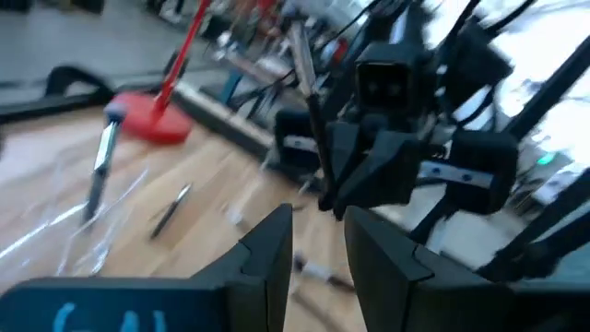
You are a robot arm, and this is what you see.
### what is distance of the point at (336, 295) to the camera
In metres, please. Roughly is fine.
0.45 metres

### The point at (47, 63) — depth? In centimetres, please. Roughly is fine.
221 centimetres

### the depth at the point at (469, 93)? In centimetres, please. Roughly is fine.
26 centimetres

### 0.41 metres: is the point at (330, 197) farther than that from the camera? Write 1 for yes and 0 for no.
0

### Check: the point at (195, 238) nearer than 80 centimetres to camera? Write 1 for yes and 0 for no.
1

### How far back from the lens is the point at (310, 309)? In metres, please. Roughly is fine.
0.40 metres

